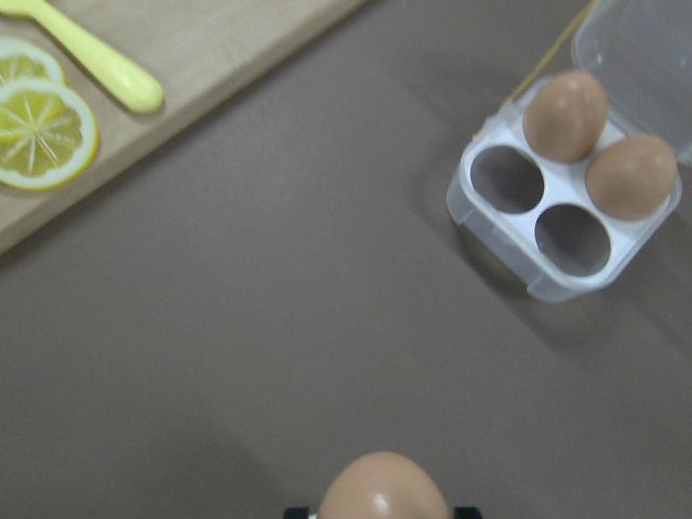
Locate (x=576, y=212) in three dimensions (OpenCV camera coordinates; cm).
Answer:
(13.5, -2.9, 29.6)

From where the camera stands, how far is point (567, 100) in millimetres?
263

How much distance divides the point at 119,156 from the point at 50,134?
3.5cm

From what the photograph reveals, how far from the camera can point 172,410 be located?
25.0 cm

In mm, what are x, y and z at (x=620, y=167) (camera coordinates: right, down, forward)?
(141, -49, 260)

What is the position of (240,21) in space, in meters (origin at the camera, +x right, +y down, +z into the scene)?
(-0.065, -0.148, 0.308)

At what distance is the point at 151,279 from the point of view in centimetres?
27.0

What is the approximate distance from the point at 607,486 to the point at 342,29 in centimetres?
31.3

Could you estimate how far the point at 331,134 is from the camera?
0.31 metres

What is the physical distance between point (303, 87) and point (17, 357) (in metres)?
0.22

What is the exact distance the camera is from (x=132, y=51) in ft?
0.96

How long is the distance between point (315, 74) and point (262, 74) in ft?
0.11

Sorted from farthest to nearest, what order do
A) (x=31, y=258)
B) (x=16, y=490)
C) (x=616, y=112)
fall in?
(x=616, y=112) → (x=31, y=258) → (x=16, y=490)

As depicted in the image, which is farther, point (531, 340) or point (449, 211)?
point (449, 211)

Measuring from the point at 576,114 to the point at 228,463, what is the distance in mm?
251

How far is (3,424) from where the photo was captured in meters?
0.24

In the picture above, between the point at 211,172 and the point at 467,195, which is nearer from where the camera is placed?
the point at 467,195

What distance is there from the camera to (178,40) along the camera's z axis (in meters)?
0.30

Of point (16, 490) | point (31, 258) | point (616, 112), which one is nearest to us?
point (16, 490)

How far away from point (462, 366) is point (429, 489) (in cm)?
11.7

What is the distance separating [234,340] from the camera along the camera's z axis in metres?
0.26

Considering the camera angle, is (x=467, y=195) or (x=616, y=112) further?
(x=616, y=112)

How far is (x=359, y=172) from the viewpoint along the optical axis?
30.3 cm
